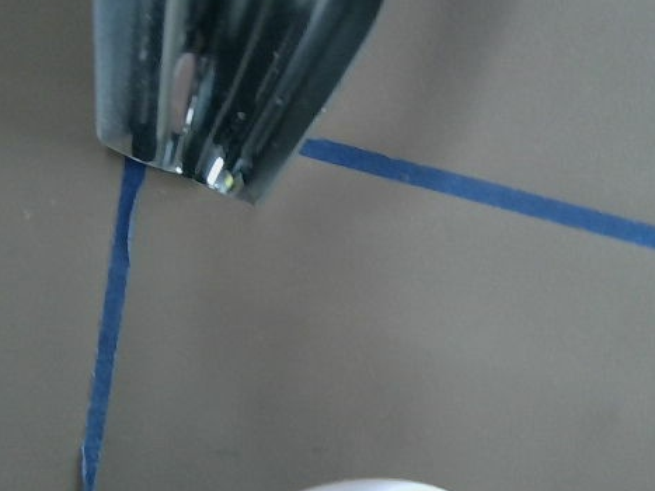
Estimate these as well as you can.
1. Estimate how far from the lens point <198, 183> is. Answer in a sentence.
That's 282 millimetres.
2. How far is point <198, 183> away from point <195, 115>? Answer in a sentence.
I get 38 millimetres.
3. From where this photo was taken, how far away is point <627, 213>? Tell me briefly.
278 millimetres or so.
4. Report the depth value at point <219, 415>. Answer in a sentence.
It's about 334 millimetres away.
